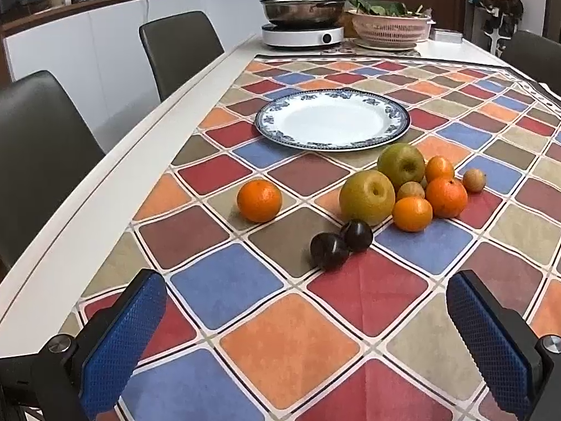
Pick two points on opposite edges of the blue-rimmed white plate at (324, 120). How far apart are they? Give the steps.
Physical size ≈ 21.5 cm
Opposite edges: (255, 124), (408, 117)
Apparent size = √((408 - 255)² + (124 - 117)²) = 153 px
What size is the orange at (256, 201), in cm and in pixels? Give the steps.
Physical size ≈ 3.9 cm
Opposite edges: (236, 201), (281, 201)
Apparent size = 281 - 236 = 45 px
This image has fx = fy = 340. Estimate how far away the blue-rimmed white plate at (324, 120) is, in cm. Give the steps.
Depth = focal length × physical size / apparent size = 340 × 21.5 / 153 = 47.8 cm
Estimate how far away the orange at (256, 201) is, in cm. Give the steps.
Depth = focal length × physical size / apparent size = 340 × 3.9 / 45 = 29.5 cm
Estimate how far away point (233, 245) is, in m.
0.28
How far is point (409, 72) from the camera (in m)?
0.72
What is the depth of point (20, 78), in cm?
65.1
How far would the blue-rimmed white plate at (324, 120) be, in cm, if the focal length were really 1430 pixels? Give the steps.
Depth = focal length × physical size / apparent size = 1430 × 21.5 / 153 = 200.9 cm
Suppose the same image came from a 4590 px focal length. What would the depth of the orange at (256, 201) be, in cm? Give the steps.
Depth = focal length × physical size / apparent size = 4590 × 3.9 / 45 = 397.8 cm
